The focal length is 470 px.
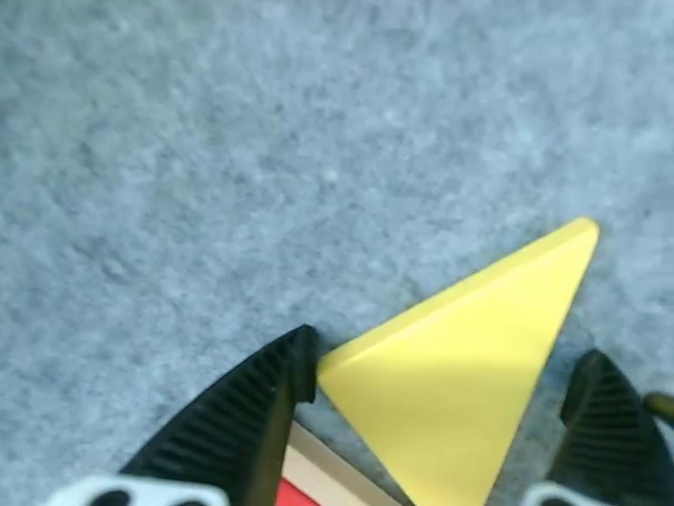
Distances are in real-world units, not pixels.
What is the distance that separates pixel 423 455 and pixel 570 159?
0.240 ft

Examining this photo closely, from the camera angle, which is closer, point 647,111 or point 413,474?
point 647,111

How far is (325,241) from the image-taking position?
10.7 centimetres

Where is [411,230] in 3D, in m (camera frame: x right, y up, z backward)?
(0.013, 0.005, -0.104)

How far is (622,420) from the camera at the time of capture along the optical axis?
0.289 ft

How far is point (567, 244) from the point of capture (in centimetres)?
9.6

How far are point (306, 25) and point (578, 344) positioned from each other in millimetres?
91

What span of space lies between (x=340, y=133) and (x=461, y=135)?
0.080ft

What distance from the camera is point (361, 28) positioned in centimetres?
9.0

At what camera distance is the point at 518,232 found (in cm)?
10.2

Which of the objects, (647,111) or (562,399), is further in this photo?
(562,399)

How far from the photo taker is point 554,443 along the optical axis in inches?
4.81

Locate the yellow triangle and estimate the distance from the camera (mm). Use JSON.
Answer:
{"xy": [474, 370], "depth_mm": 105}

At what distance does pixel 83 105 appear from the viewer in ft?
0.332

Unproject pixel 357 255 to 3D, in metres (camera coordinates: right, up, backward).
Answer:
(0.002, -0.001, -0.108)

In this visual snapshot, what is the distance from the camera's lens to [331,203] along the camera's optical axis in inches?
4.08

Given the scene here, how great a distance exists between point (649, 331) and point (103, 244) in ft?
0.420
